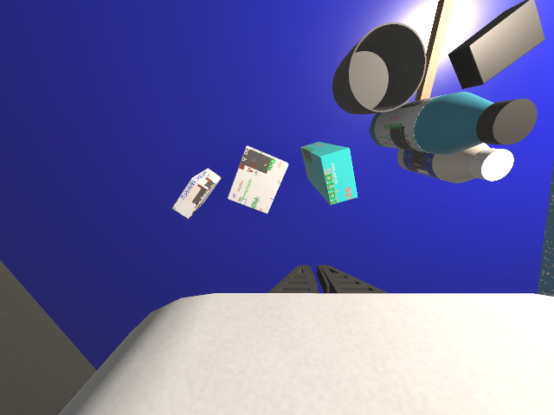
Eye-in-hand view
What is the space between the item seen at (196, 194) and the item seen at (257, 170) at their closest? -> ~0.8 inches.
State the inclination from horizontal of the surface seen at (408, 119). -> ~90°.
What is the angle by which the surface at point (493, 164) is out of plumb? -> ~90°.
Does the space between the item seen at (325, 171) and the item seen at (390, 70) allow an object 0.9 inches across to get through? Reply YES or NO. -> YES.
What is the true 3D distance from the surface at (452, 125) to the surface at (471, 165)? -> ~2.6 inches.
